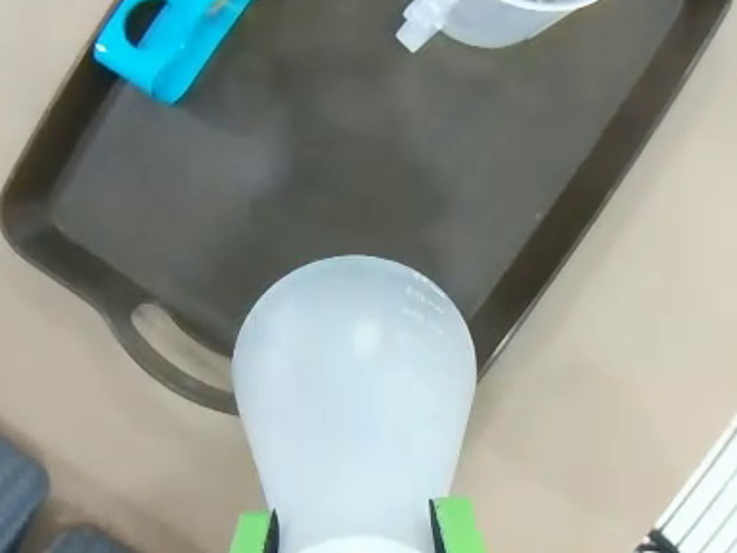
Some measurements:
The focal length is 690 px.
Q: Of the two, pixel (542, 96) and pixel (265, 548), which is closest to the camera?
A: pixel (265, 548)
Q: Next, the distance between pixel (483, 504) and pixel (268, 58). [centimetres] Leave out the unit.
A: 30.6
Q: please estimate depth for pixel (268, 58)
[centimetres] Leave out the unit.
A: 38.2
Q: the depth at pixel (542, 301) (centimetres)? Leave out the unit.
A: 41.6
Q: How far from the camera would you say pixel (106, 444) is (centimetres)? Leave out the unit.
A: 41.2
